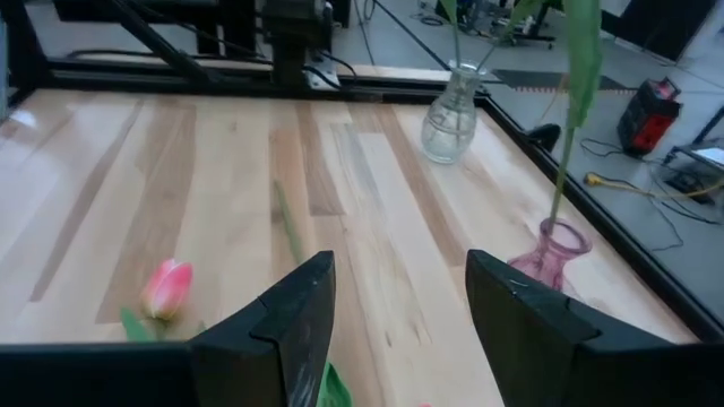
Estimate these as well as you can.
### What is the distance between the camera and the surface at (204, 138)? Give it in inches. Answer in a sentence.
The surface at (204, 138) is at a depth of 20 inches.

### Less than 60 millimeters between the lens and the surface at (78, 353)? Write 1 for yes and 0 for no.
1

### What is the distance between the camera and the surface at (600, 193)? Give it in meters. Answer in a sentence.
The surface at (600, 193) sits 2.23 meters from the camera.

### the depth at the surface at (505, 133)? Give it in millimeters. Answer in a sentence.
The surface at (505, 133) has a depth from the camera of 642 millimeters.

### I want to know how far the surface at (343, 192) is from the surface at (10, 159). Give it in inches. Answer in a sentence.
The Euclidean distance from the surface at (343, 192) to the surface at (10, 159) measures 15 inches.

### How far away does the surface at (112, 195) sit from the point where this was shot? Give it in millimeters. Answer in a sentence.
From where the picture was taken, the surface at (112, 195) is about 392 millimeters away.

